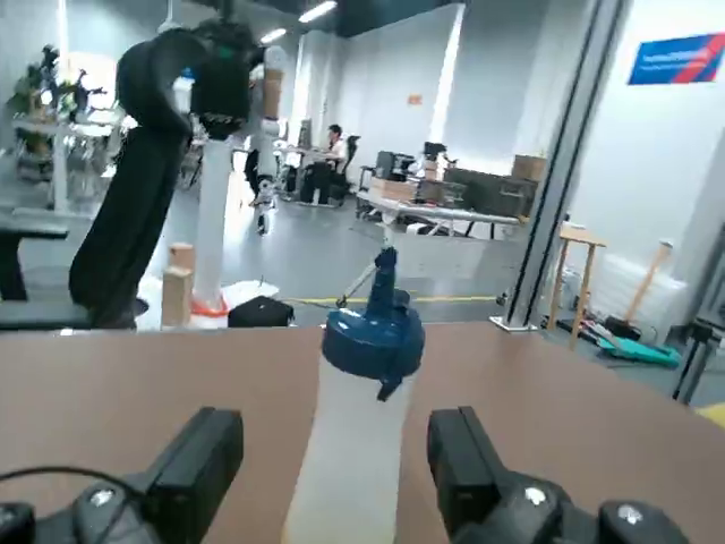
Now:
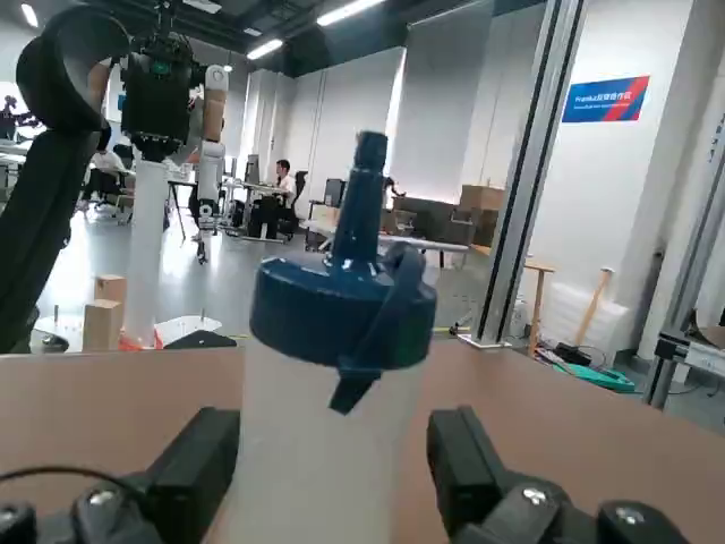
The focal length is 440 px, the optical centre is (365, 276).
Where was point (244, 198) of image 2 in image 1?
[297, 164]
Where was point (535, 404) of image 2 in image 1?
[546, 383]
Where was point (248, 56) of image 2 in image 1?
[301, 19]
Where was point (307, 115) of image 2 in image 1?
[359, 78]
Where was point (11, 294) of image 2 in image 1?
[126, 274]
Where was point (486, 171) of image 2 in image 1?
[541, 139]
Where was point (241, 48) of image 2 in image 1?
[294, 9]
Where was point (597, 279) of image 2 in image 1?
[654, 252]
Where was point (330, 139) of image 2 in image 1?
[381, 104]
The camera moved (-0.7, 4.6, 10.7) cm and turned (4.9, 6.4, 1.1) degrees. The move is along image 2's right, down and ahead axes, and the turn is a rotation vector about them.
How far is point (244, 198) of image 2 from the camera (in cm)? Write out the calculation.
Same point in image 1: (297, 164)
Lens distortion: small
Without the rotation = (297, 164) rotated by (-4.9, -6.4, -1.1) degrees = (245, 203)
Shift in y = 203 - 198 = 5 px, too small to triangulate
Depth by eye ~ 610.2 cm
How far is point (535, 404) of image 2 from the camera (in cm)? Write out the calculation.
Same point in image 1: (546, 383)
Lens distortion: small
Without the rotation = (546, 383) rotated by (-4.9, -6.4, -1.1) degrees = (497, 416)
Shift in x = 497 - 535 = -38 px
Pixels from centre = 497 - 365 = 132 px
Depth = (focal length * move right - pixels from centre * move ahead) / shift = (440 * (-0.7) - 132 * 10.7) / (-38) = (-308 - 1412.4) / (-38) = -1720.4 / (-38) = 45.3 cm
